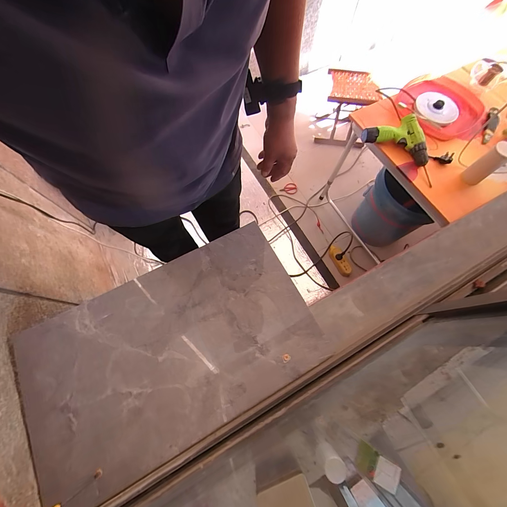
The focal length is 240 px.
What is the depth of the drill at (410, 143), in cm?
80.3
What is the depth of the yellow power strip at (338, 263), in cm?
122.4
